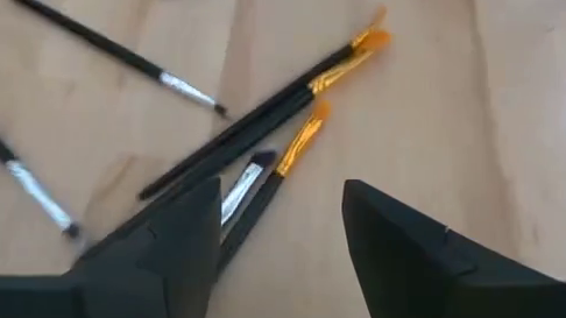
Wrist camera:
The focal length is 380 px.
### If the robot collected items in top-down order as shown in the photo, which of the gold ferrule at column 311, row 127 or the silver ferrule at column 32, row 186 would be collected later?
the silver ferrule

### If you cut out the silver ferrule at column 32, row 186 and the dark handle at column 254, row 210 and pasted them in a row keeping their left-to-right order, which would be leftmost, the silver ferrule at column 32, row 186 or the dark handle?
the silver ferrule

### For someone opposite the camera, to bring the dark handle closer to the silver ferrule at column 32, row 186, should I say move it to your right or left?
right

